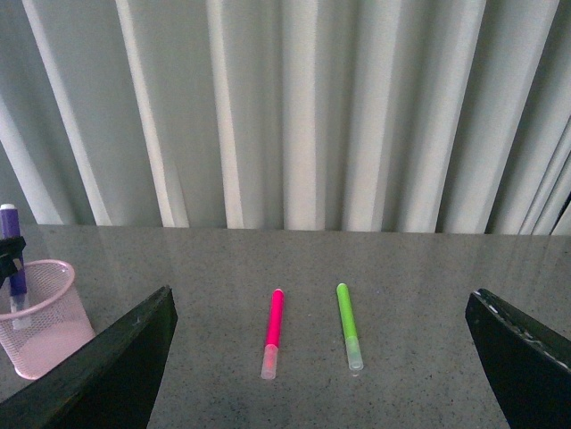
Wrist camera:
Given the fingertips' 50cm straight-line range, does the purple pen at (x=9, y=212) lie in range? Yes.
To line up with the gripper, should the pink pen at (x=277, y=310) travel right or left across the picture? right
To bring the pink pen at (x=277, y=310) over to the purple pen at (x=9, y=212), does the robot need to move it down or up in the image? up
